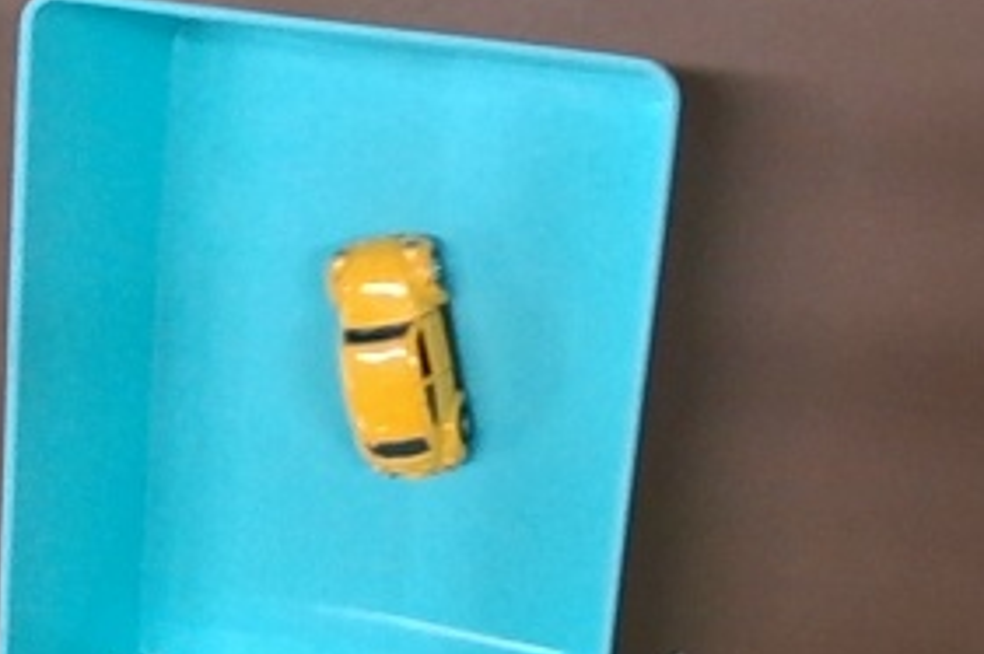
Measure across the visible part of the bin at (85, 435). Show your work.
Actual size ≈ 25.8 cm
Opposite edges: (9, 405), (631, 479)
Apparent size = sqrt((631 - 9)^2 + (479 - 405)^2) = 626 px
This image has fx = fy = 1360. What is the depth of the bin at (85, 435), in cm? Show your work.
Distance from the camera = focal length * actual size / apparent size = 1360 * 25.8 / 626 = 56.1 cm
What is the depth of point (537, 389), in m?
0.599
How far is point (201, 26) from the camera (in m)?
0.588
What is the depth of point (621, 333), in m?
0.590
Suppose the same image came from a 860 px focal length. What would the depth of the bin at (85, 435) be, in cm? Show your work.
Distance from the camera = focal length * actual size / apparent size = 860 * 25.8 / 626 = 35.4 cm
